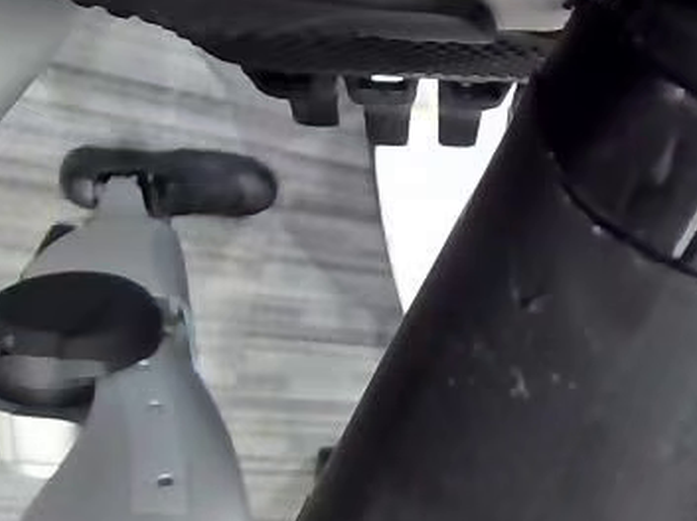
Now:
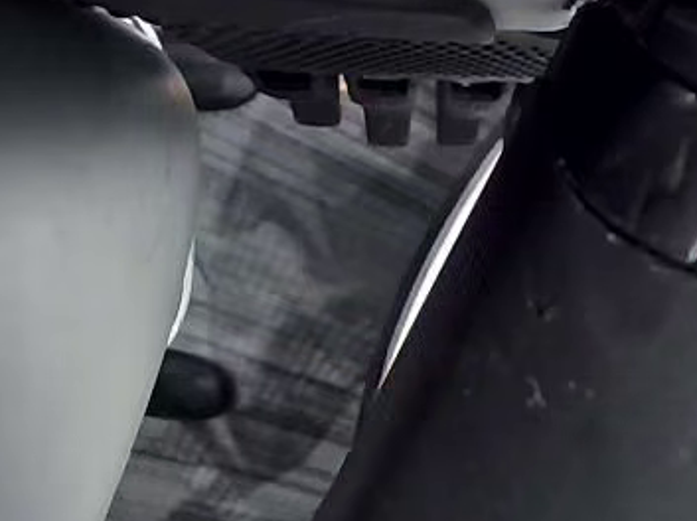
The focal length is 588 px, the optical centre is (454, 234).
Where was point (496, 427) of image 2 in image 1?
moved
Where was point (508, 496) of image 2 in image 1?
moved
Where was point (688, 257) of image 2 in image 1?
moved
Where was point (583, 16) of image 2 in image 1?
on the gripper
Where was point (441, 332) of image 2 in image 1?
on the gripper
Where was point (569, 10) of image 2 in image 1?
on the gripper
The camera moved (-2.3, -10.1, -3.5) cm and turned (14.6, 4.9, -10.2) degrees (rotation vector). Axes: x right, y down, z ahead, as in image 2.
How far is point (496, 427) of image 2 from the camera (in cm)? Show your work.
In image 1: it moved, so can't triangulate
Depth by eye ~ 5.8 cm
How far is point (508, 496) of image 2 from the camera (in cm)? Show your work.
In image 1: it moved, so can't triangulate
Depth by eye ~ 5.7 cm
